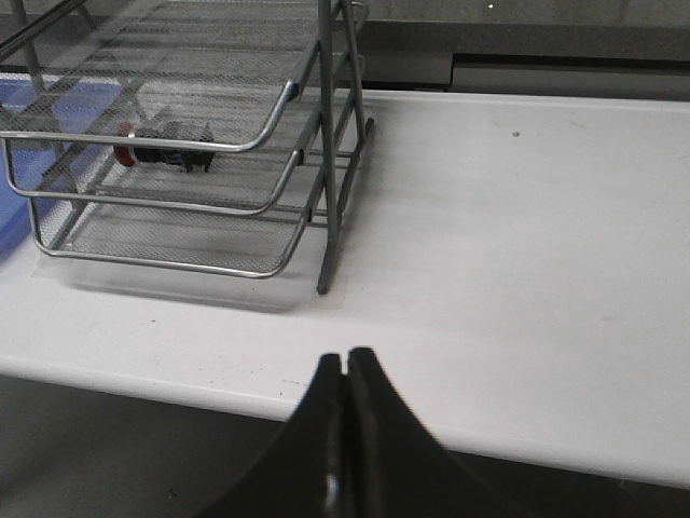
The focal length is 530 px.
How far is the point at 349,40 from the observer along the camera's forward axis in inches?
20.54

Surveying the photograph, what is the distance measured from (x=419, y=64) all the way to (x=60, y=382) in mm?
551

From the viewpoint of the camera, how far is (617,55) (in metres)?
0.636

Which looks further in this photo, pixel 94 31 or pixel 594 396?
pixel 94 31

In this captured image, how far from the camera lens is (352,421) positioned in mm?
88

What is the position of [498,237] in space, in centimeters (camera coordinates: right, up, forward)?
(15.5, 0.8, 52.4)

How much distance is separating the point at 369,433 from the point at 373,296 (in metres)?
0.402

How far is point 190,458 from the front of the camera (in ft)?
3.967

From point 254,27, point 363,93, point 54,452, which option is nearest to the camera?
point 254,27

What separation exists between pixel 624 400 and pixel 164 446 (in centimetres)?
109.6

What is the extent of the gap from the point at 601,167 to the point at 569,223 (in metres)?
0.104

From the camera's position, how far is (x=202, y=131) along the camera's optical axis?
1.301 feet

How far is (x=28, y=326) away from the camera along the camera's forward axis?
48.1 centimetres

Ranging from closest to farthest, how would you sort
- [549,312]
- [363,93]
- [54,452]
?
[549,312] < [363,93] < [54,452]

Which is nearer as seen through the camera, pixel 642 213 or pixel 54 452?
pixel 642 213

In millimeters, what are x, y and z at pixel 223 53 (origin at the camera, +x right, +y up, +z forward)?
(-109, 178, 493)

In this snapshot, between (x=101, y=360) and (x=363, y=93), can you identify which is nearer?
(x=101, y=360)

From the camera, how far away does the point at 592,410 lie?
39.2 centimetres

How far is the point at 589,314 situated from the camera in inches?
17.82

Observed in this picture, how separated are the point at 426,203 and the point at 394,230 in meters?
0.054

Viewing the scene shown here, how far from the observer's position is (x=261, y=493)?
64 mm

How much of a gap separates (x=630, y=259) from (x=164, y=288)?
43.4 cm

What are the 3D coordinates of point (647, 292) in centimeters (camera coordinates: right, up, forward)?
(26.5, -4.0, 46.5)
